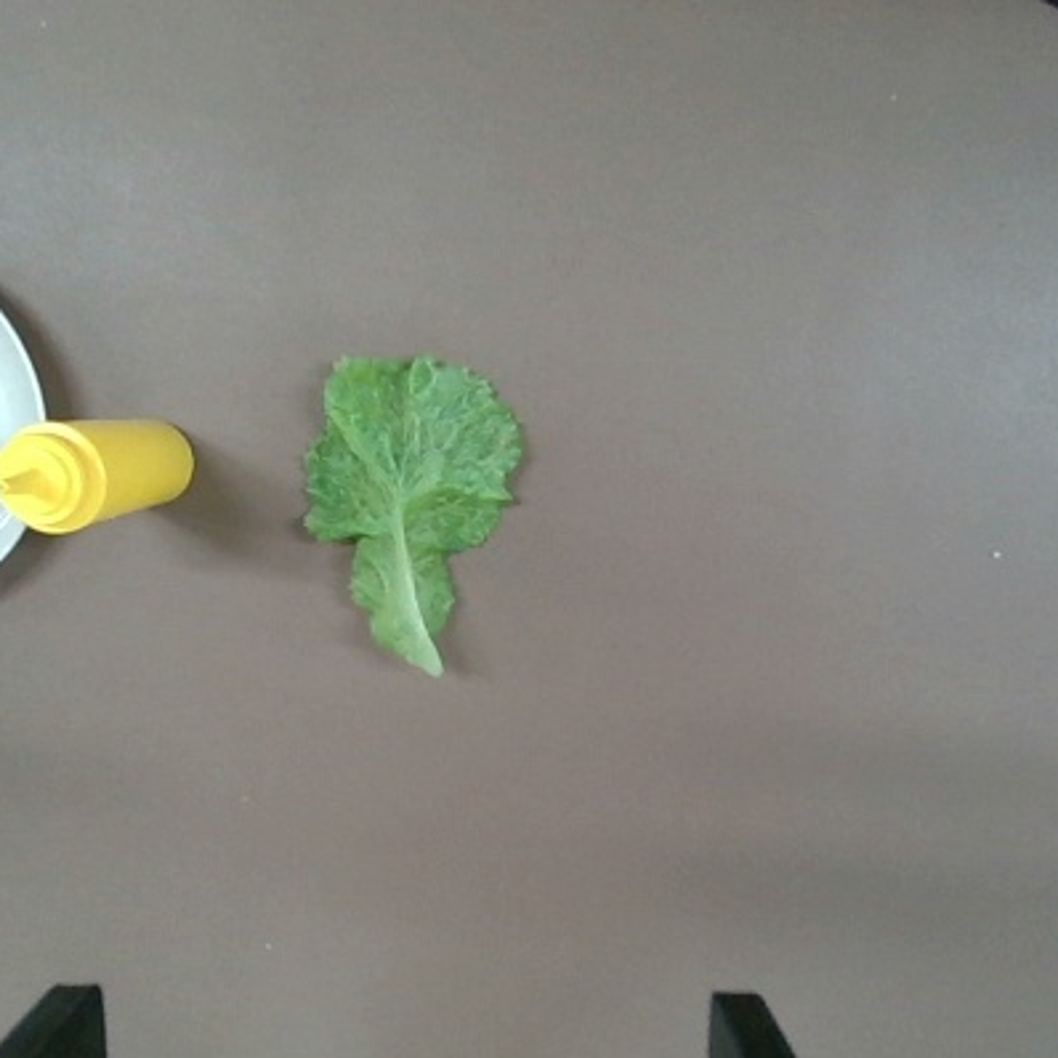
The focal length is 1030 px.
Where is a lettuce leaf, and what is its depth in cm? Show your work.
Pixel: (416, 450)
Endpoints: (354, 598), (450, 365)
Size in pixels = √((450 − 354)² + (598 − 365)²) = 252 px
True size ≈ 13.8 cm
Distance from the camera = focal length × true size ÷ size in pixels = 1030 × 13.8 ÷ 252 = 56.4 cm
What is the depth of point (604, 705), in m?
0.601
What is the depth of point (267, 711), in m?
0.606
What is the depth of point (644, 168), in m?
0.540
